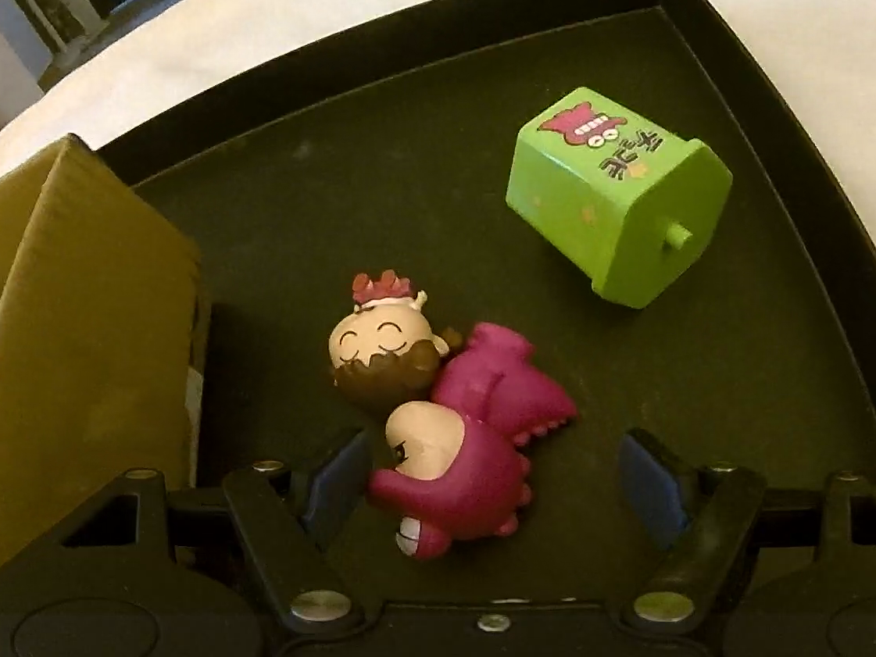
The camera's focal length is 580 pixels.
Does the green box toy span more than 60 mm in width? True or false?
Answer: False
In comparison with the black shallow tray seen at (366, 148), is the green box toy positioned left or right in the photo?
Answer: right
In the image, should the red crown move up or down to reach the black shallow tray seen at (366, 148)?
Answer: up
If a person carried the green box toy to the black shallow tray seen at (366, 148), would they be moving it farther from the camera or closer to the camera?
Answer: farther
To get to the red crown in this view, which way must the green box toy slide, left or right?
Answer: left
